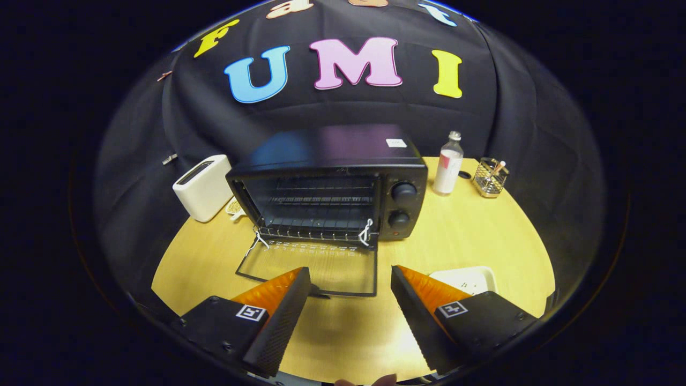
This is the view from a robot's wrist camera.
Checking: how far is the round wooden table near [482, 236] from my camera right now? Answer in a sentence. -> The camera's distance to the round wooden table near [482, 236] comes out to 31.0 cm.
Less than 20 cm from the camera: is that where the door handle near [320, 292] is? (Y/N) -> N
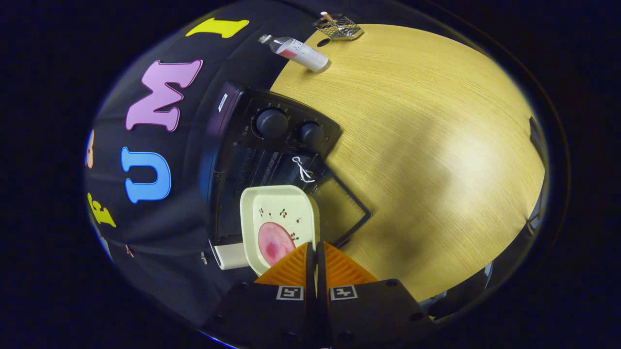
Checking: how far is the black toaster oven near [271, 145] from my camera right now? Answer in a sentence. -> The camera's distance to the black toaster oven near [271, 145] comes out to 19.3 cm.
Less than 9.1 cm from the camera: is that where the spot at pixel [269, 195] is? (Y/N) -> N
